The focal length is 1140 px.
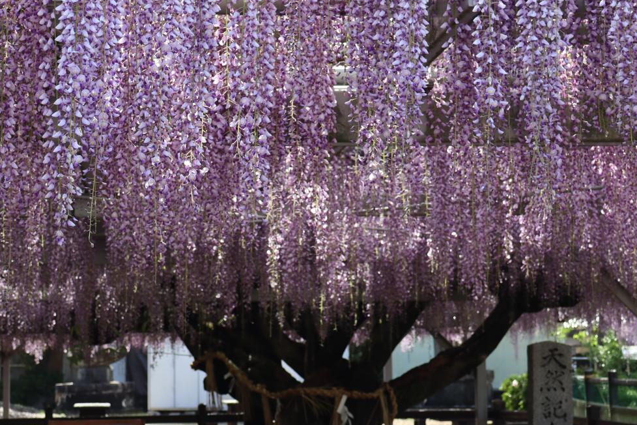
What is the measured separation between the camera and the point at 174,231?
6.25 meters

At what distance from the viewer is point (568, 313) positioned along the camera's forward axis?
546 inches

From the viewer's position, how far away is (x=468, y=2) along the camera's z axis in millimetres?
4302

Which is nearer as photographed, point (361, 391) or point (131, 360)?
point (361, 391)

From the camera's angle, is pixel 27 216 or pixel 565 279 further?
pixel 565 279

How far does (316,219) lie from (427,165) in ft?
5.91

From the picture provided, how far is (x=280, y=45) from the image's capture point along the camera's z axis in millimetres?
4518

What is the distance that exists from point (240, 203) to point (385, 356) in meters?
5.23

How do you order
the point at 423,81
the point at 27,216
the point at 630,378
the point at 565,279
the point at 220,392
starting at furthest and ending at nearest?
the point at 630,378, the point at 220,392, the point at 565,279, the point at 27,216, the point at 423,81

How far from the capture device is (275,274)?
8255 mm

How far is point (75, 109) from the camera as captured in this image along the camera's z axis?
3.90 m

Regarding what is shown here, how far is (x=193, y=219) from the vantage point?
19.2ft

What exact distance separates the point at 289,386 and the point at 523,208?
132 inches

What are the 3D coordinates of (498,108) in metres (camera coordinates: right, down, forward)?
(0.71, -0.41, 4.51)

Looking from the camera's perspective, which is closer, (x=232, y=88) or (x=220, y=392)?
(x=232, y=88)

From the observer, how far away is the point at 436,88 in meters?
4.87

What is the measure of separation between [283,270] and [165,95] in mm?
4457

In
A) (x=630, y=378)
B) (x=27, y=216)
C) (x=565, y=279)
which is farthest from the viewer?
(x=630, y=378)

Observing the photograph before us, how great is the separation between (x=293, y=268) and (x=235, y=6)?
429 cm

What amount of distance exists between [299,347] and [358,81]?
628 cm

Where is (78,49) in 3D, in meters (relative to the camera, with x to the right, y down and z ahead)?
(-0.81, -0.55, 3.85)

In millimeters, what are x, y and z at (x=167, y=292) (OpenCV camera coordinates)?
(-1236, 651, 9284)

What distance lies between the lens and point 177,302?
909cm
